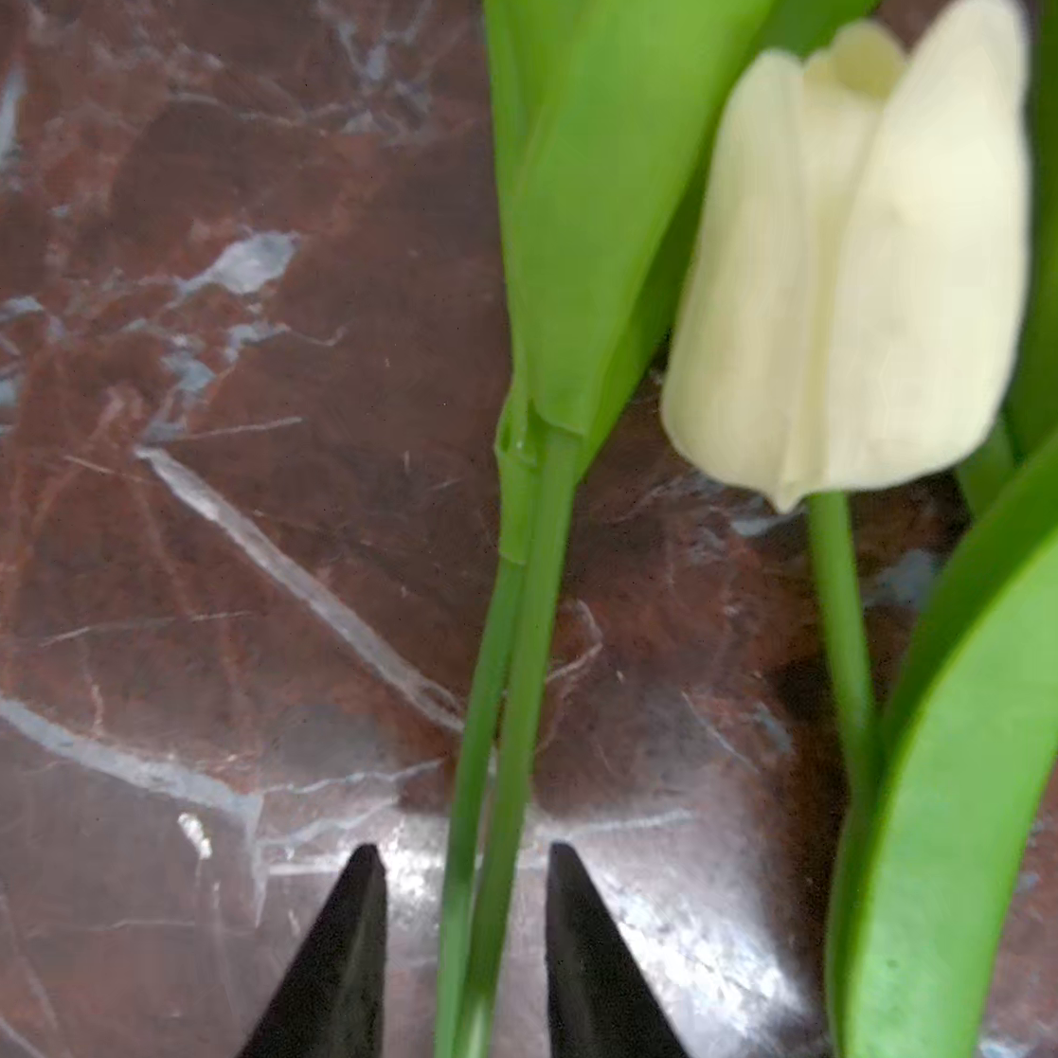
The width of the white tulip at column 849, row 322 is 3.1 centimetres.
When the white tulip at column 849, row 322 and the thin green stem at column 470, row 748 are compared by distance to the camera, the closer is the white tulip.
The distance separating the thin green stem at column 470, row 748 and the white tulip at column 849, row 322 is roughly 7.5 centimetres.
